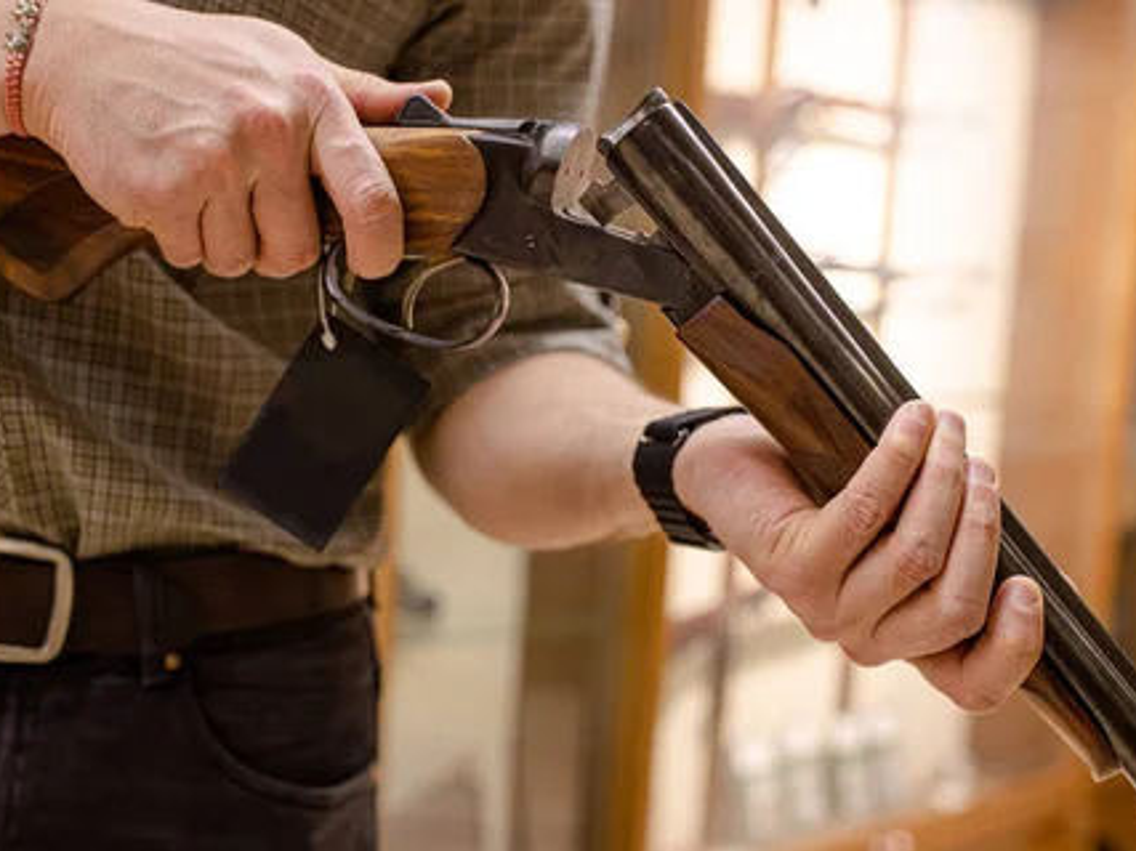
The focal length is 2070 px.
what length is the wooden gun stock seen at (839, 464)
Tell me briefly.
I'd put the wooden gun stock seen at (839, 464) at 26.6 cm.

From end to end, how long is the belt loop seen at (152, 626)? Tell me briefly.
5.7 cm, roughly.

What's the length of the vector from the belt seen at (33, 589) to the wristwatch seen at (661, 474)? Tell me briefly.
Estimated: 29.2 cm.

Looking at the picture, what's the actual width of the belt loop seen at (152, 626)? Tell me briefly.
I'd say 1.2 cm.

